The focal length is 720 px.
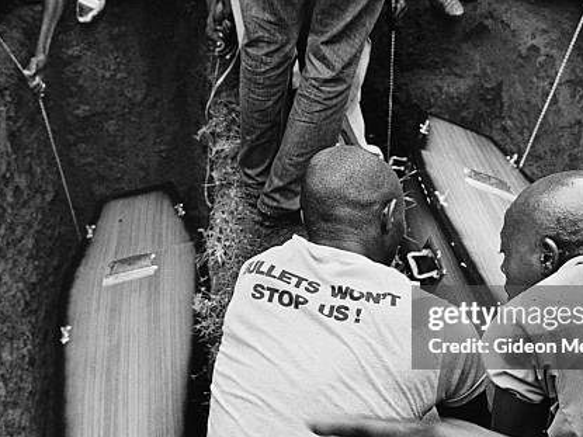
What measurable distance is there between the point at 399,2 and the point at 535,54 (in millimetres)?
1129

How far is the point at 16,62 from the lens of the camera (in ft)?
11.3

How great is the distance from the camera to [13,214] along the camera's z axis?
326 centimetres

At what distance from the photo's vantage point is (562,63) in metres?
3.81

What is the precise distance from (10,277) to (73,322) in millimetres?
334

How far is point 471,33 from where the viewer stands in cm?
402

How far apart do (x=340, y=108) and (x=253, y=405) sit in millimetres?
1161

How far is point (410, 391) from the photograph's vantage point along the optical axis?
1.71m

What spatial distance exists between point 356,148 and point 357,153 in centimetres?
6

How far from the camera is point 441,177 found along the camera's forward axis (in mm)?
3311

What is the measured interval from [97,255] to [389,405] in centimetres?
215

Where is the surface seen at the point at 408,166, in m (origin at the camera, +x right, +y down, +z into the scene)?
(0.56, -0.25, 3.44)

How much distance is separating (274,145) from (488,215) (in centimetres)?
104

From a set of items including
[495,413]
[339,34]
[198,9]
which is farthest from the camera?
[198,9]

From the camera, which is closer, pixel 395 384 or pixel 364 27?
pixel 395 384

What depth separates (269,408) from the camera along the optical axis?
166cm

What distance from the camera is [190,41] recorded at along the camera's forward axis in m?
3.92

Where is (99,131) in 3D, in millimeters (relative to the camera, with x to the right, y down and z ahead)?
(-1050, -476, 3997)

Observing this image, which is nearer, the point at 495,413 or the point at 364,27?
the point at 495,413

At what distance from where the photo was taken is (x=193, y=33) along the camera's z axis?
389cm

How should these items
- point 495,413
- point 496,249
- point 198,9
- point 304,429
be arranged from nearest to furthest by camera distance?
point 304,429
point 495,413
point 496,249
point 198,9

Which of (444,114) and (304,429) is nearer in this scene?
(304,429)

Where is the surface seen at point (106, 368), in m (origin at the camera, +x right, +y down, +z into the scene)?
(-0.72, 0.58, 2.81)
